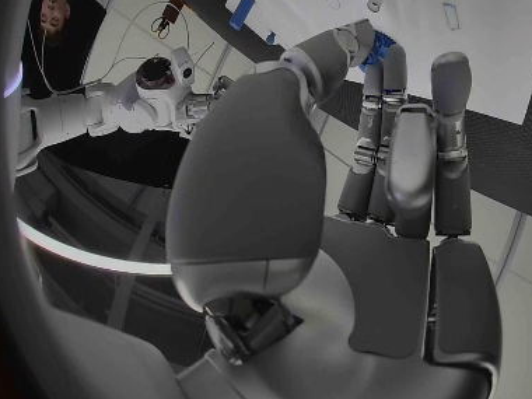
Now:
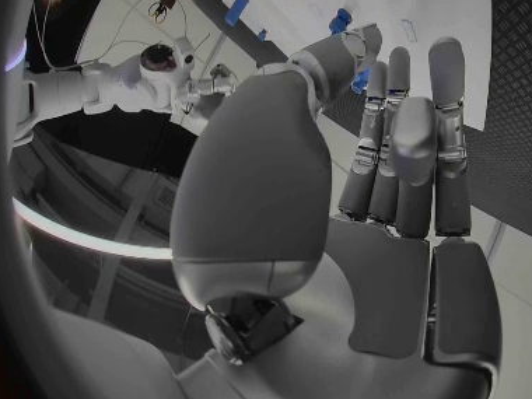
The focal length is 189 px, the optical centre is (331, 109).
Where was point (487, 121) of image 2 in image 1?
[528, 113]
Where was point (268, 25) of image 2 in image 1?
[277, 27]
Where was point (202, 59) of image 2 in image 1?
[209, 72]
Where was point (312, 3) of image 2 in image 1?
out of view
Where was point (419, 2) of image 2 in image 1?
out of view
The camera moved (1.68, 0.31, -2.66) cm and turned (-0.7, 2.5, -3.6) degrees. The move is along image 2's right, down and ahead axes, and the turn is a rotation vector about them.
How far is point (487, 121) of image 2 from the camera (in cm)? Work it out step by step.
Match in image 1: (528, 113)
Lens distortion: too large to triangulate
Depth by eye ≈ 15.6 cm
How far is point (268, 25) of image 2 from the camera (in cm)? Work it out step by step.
Match in image 1: (277, 27)
Lens distortion: too large to triangulate
Depth by eye ≈ 27.9 cm
